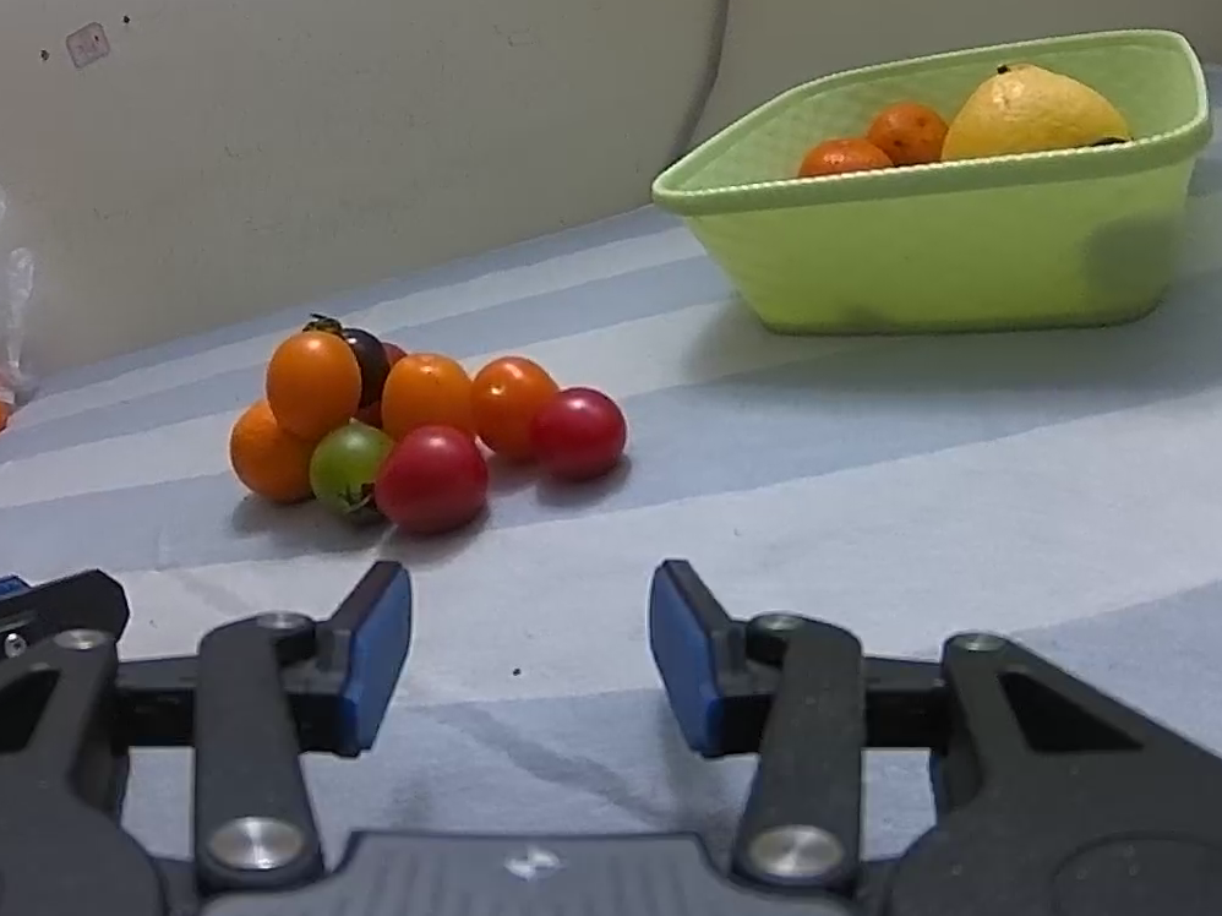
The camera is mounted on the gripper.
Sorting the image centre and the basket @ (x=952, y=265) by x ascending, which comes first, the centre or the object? The centre
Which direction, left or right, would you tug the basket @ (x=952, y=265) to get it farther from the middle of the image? Right
